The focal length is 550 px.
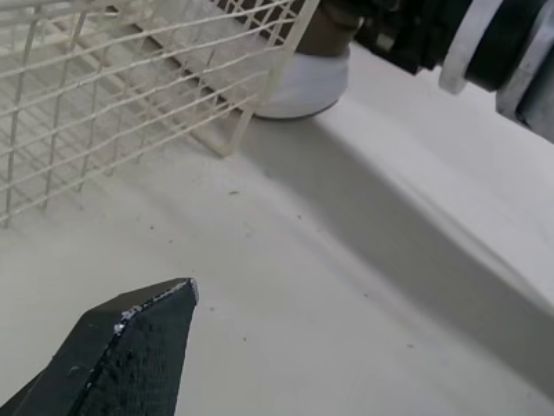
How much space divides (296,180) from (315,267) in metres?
0.049

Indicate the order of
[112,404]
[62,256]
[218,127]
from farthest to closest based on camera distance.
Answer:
[218,127] > [62,256] > [112,404]

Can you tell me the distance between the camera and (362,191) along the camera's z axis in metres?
0.267

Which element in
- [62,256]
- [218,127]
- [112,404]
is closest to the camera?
[112,404]

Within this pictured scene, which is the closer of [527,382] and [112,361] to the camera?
[112,361]

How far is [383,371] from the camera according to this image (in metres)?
0.196

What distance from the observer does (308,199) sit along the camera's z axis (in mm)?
247

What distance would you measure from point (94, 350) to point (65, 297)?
0.353ft

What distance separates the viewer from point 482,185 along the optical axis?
12.67 inches

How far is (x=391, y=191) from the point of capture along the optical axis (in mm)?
277

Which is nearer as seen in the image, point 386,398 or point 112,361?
point 112,361

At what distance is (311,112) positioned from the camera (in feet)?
0.945

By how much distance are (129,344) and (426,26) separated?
0.218m

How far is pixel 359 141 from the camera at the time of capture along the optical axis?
0.966 feet

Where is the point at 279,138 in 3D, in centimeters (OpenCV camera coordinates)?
(0.2, -3.2, 26.5)

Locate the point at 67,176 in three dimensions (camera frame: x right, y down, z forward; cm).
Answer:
(-7.2, -1.1, 19.9)

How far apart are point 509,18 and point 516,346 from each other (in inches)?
5.71

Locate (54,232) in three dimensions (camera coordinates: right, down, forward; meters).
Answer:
(-0.070, 0.008, 0.182)

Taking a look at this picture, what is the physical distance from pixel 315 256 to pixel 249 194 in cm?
3.8

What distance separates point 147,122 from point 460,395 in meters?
0.167

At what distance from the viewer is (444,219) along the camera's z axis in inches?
11.05

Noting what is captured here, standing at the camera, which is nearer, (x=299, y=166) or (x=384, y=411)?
(x=384, y=411)

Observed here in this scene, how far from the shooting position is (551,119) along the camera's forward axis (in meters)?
0.239
